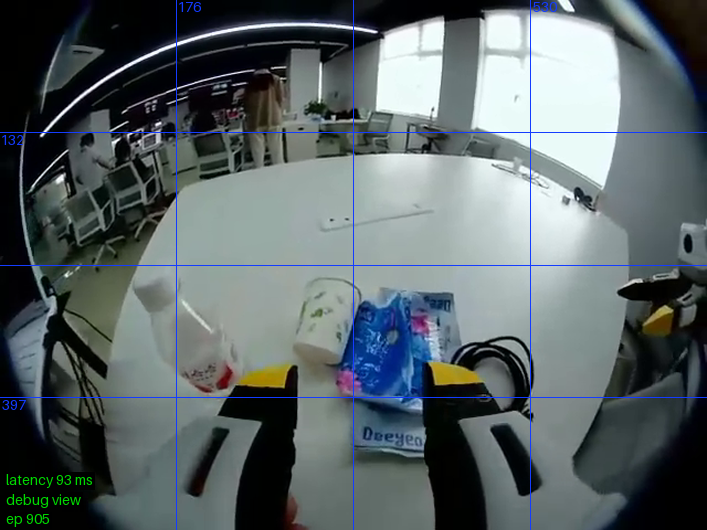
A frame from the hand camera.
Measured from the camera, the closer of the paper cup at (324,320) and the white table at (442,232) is the paper cup.
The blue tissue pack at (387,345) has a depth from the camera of twenty-four centimetres.
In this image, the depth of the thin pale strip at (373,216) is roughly fifty-one centimetres.
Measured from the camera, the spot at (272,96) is one hundred eighty-two centimetres away.
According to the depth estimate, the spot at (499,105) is one hundred eighty-six centimetres from the camera.
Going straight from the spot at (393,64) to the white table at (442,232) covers four hundred forty-two centimetres.
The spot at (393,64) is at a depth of three hundred seven centimetres.
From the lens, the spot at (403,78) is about three hundred two centimetres away.
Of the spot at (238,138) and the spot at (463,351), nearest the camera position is the spot at (463,351).
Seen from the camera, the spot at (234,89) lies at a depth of two hundred five centimetres.
